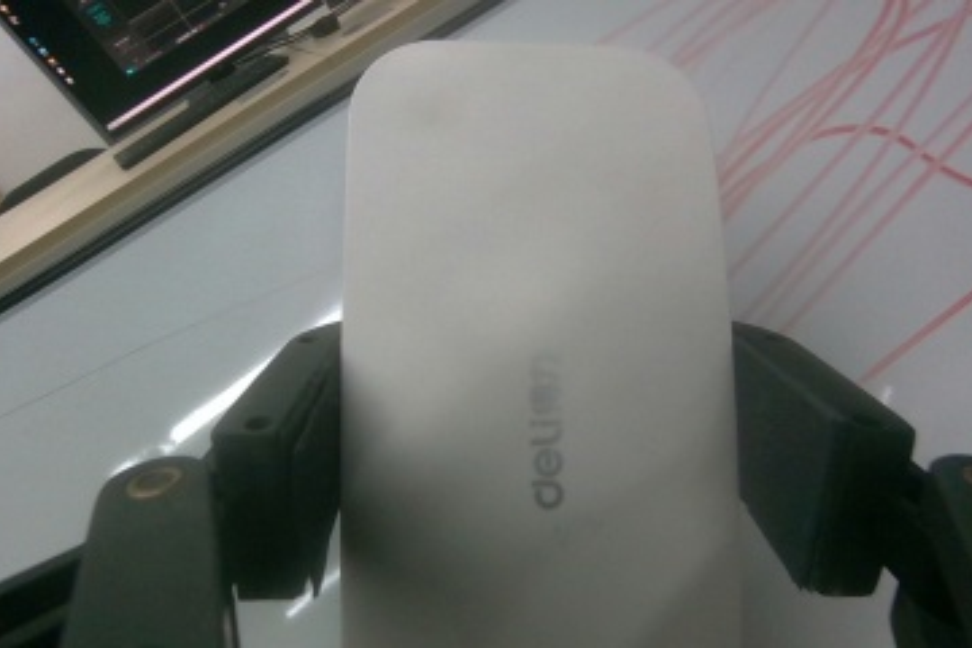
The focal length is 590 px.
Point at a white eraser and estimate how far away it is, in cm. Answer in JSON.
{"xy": [533, 336], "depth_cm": 9.1}
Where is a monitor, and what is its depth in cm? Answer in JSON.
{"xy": [160, 47], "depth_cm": 139.0}
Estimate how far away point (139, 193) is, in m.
1.122
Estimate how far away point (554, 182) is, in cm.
9.4
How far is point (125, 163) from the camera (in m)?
1.240
